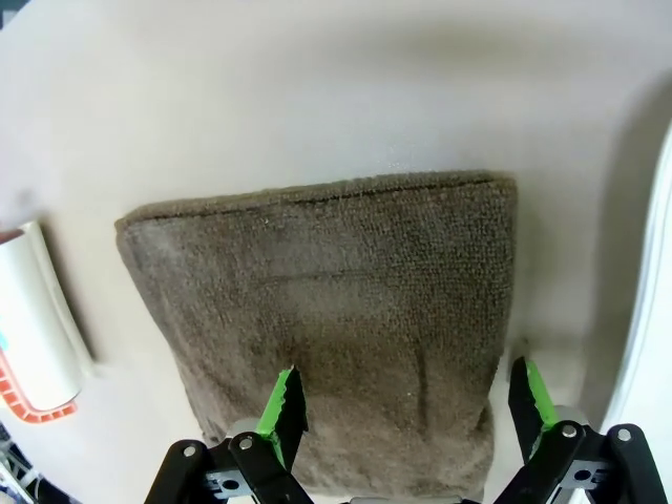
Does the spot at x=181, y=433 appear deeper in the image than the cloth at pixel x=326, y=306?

yes

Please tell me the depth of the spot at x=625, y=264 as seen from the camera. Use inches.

~4.2 in

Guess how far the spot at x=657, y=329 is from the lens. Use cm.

~11.1 cm

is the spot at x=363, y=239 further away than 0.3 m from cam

no

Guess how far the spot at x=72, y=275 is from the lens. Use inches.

~7.6 in

